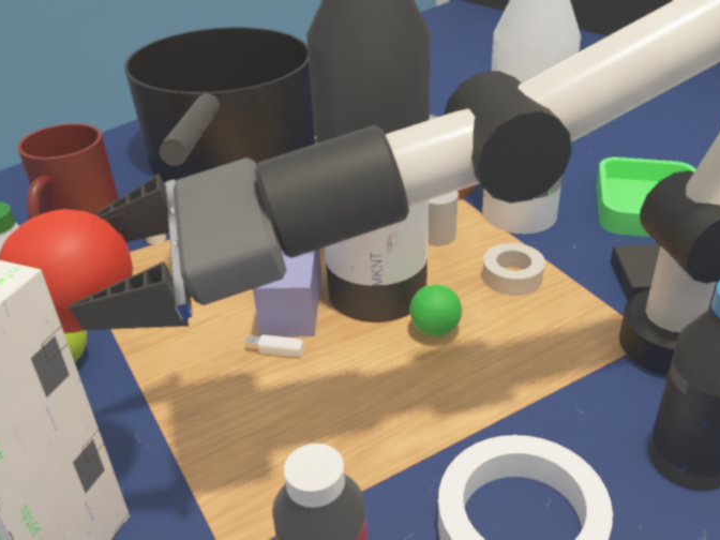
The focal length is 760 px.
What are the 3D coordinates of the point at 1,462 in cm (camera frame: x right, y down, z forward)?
(-17.4, 9.4, 38.0)

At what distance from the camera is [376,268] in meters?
0.606

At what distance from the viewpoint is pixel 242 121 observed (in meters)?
0.783

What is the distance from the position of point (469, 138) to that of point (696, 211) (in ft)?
0.613

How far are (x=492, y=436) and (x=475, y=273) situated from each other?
194mm

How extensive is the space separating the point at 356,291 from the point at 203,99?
0.260 m

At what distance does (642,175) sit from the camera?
808 mm

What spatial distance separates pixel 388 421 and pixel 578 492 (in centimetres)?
14.4

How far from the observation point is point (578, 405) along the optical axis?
553 millimetres

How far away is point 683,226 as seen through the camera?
505 mm

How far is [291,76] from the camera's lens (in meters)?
0.794

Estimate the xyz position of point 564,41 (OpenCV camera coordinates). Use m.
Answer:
(0.173, -0.194, 0.632)

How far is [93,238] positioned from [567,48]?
1.392ft

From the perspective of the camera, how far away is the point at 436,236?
0.721 m

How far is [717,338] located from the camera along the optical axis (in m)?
0.430

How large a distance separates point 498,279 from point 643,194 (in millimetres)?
239

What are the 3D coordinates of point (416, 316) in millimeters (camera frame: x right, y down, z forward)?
(45, 37, 604)

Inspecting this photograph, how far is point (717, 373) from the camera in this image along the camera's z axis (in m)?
0.431

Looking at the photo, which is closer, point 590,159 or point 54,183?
point 54,183
